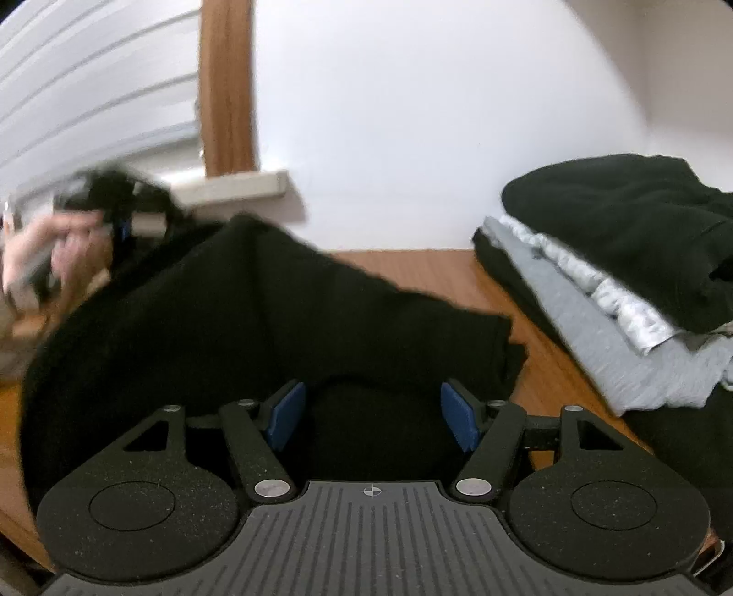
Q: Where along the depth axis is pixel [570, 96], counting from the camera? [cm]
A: 35.5 cm
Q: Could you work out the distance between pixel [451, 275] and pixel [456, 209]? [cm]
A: 11.3 cm
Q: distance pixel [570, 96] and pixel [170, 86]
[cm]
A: 60.1 cm
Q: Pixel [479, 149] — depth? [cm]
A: 39.7 cm
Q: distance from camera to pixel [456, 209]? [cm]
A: 43.2 cm
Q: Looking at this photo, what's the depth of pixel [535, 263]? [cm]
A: 30.1 cm
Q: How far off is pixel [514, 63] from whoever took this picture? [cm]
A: 34.1 cm
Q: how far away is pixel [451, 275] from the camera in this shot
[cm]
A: 37.2 cm
